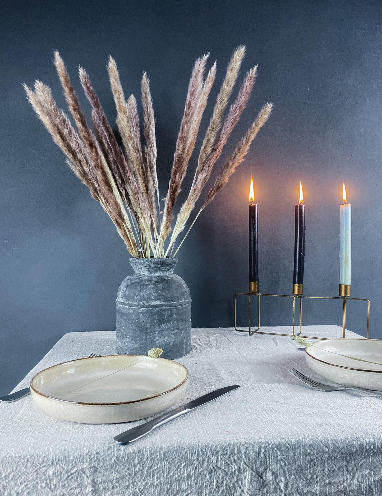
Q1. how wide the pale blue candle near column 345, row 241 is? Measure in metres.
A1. 0.024 m

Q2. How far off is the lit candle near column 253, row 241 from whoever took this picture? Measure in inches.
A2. 44.3 in

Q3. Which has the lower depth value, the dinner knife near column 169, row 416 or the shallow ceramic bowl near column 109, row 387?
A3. the dinner knife

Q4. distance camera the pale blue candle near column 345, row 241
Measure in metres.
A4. 1.032 m

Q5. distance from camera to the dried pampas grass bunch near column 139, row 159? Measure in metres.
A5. 1.020 m

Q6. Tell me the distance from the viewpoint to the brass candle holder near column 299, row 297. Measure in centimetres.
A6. 112.3 cm

